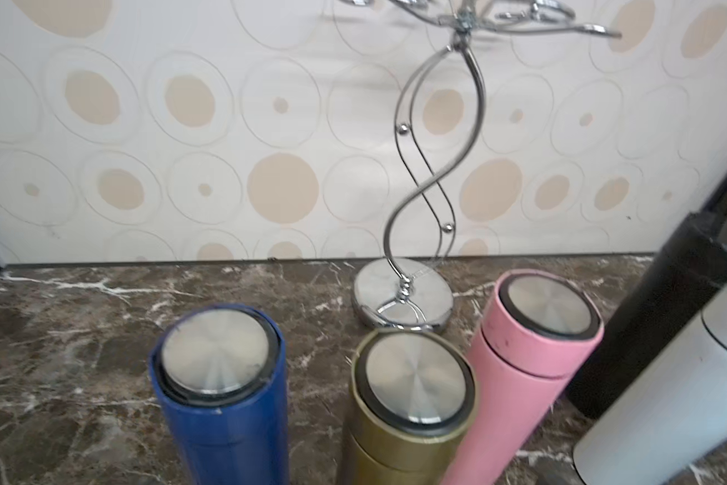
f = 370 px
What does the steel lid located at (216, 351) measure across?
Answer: 0.051 metres.
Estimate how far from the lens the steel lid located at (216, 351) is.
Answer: 0.177 metres.
